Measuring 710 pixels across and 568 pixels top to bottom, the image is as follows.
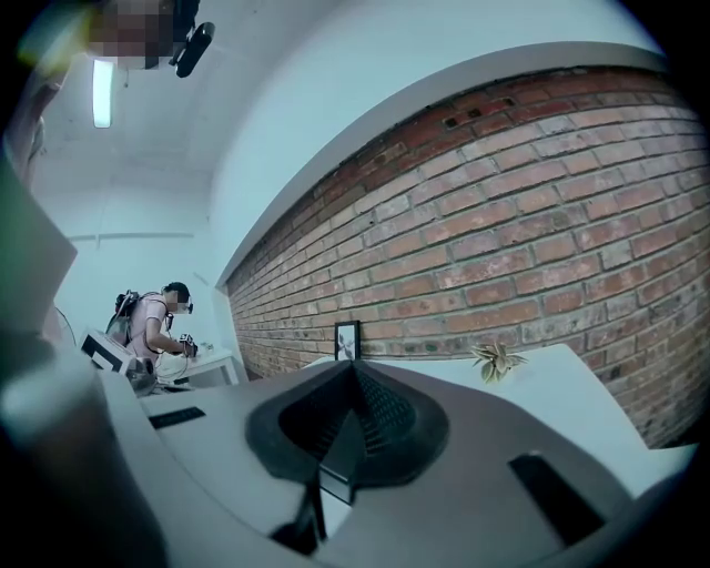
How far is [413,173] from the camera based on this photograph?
40.8 cm

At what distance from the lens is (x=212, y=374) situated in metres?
1.355

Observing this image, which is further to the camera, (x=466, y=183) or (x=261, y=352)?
(x=261, y=352)

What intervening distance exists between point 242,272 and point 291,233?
0.831 metres

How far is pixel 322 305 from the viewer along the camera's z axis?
66.5cm

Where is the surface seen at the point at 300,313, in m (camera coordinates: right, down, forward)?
(-0.266, 0.152, 0.765)

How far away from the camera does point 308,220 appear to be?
67.9 cm

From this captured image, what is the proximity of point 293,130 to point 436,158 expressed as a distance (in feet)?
1.793

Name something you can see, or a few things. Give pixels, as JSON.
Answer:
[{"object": "person", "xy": [151, 321]}]

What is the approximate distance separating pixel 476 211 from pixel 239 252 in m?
1.242

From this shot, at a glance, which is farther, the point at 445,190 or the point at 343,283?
the point at 343,283

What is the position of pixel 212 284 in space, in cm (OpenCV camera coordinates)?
(-166.0, 3.6, 159.0)

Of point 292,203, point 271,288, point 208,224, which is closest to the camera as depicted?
point 292,203

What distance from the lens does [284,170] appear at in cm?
54.0

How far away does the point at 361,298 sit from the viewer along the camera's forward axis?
54.6 centimetres

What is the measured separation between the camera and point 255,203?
2.317 feet

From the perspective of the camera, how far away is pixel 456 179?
1.129ft

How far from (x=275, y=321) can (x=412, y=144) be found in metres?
1.054
